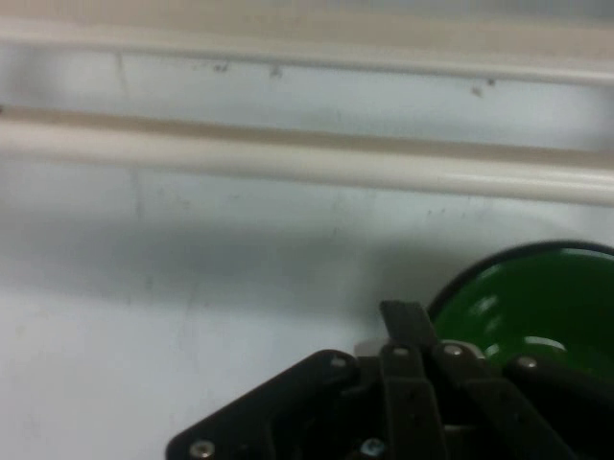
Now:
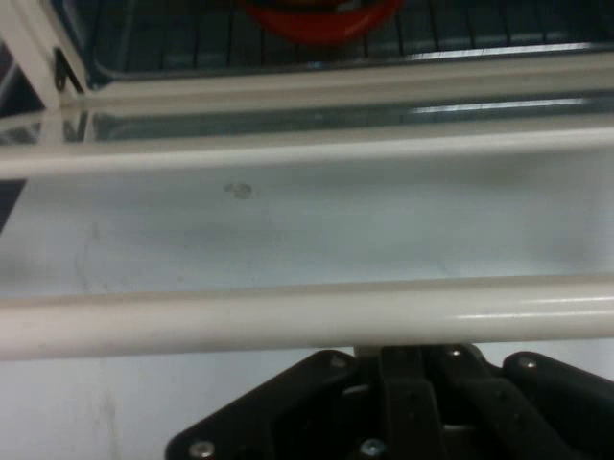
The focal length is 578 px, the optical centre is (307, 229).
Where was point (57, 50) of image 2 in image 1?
out of view
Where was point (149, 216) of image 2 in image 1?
out of view
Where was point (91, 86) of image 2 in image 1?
out of view
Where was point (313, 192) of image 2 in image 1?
out of view
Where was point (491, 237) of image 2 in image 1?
[512, 22]
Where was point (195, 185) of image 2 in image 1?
out of view
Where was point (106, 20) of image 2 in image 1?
out of view
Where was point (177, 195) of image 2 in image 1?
out of view
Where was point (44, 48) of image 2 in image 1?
out of view
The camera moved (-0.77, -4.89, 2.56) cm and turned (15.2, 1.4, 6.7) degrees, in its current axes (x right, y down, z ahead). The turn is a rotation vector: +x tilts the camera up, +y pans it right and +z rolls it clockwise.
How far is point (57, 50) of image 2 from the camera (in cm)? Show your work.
Same point in image 1: out of view, so can't triangulate
Depth by eye ≈ 37.6 cm
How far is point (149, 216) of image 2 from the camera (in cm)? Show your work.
Same point in image 1: out of view, so can't triangulate
Depth by eye ≈ 40.7 cm
